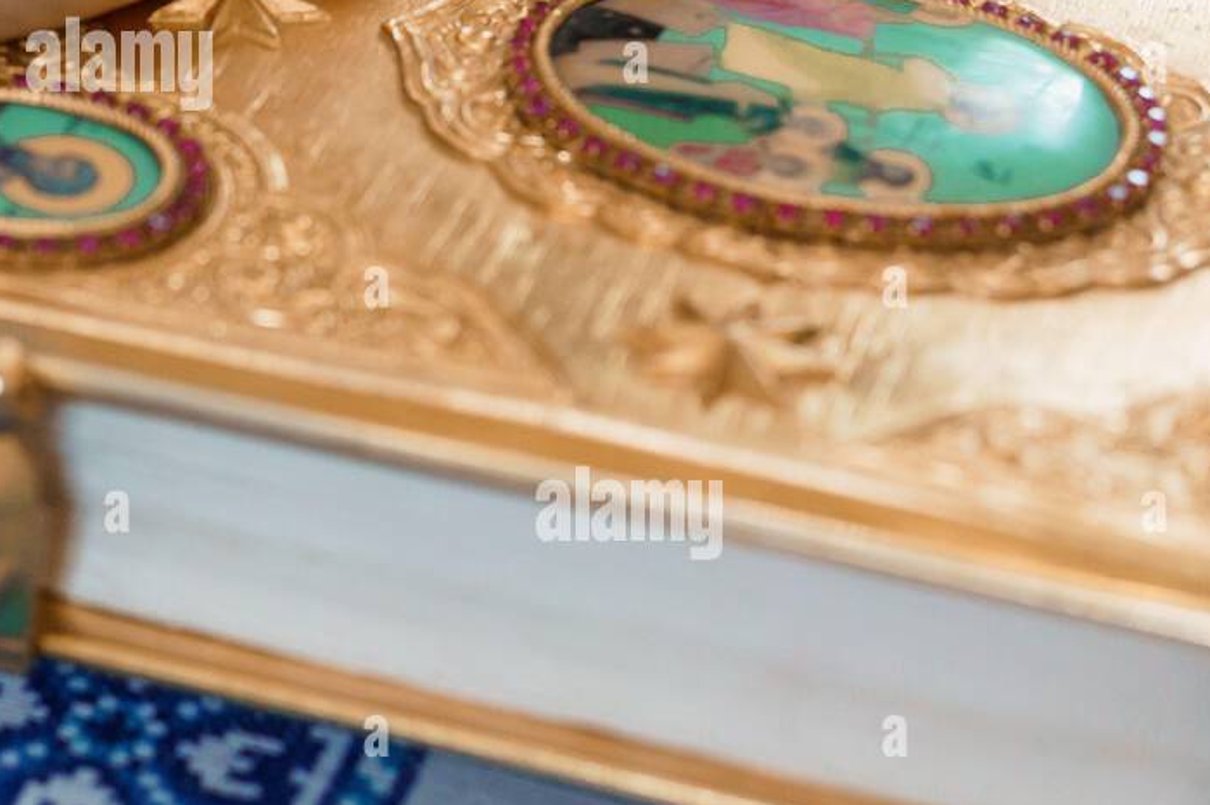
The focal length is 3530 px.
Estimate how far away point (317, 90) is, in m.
0.515
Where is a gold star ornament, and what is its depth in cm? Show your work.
Location: (735, 353)
Edge pixels: (635, 348), (835, 358)
Apparent span = sqrt((835 - 635)^2 + (358 - 348)^2) = 200 px
Physical span ≈ 2.6 cm
Depth = focal length * physical span / apparent span = 3530 * 2.6 / 200 = 45.9 cm
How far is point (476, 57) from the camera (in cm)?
52.1
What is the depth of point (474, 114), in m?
0.507
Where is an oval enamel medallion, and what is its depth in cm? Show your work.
Location: (835, 99)
Edge pixels: (510, 50), (1162, 149)
Apparent span = sqrt((1162 - 510)^2 + (149 - 50)^2) = 659 px
Physical span ≈ 9.5 cm
Depth = focal length * physical span / apparent span = 3530 * 9.5 / 659 = 50.9 cm
